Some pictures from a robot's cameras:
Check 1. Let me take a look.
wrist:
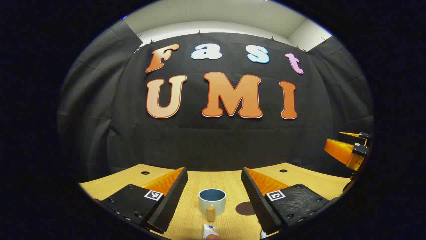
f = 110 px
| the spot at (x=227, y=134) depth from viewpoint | 0.64 m |
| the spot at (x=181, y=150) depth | 0.64 m |
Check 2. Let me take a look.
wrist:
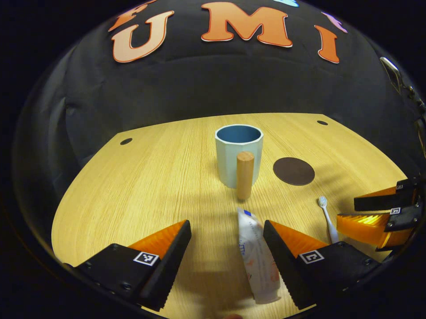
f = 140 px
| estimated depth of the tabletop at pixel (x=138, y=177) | 0.29 m |
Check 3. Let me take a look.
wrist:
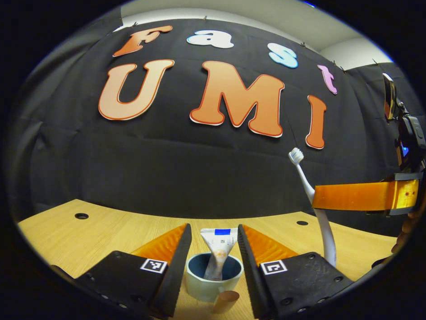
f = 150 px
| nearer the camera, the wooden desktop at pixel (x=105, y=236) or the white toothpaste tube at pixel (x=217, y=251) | the white toothpaste tube |
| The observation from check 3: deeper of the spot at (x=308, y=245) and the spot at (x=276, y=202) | the spot at (x=276, y=202) |
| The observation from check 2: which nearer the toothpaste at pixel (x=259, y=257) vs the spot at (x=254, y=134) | the toothpaste at pixel (x=259, y=257) |
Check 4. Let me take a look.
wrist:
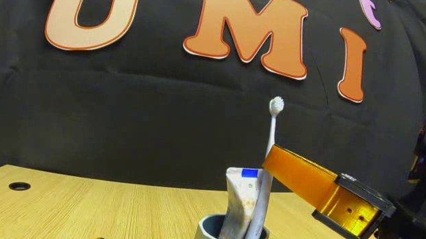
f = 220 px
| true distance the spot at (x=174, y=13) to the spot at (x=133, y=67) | 0.22 m |
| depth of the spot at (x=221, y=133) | 0.63 m |
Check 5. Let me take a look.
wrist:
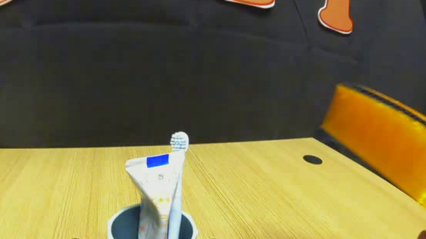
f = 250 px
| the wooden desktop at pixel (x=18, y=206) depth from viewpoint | 0.29 m |
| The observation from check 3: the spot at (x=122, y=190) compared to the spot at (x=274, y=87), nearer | the spot at (x=122, y=190) |
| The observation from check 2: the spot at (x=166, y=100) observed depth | 0.52 m |
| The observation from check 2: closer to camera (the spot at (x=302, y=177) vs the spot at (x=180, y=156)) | the spot at (x=302, y=177) |
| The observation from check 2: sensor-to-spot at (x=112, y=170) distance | 0.33 m |
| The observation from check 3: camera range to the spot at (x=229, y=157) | 0.55 m |
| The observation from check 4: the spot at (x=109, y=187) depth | 0.52 m |
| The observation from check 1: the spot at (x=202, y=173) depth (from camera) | 0.59 m |
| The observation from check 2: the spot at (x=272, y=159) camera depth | 0.30 m |
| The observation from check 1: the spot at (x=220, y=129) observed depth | 0.64 m |
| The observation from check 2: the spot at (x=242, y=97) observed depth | 0.53 m |
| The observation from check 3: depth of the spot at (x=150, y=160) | 0.50 m |
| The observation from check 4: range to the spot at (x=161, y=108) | 0.57 m |
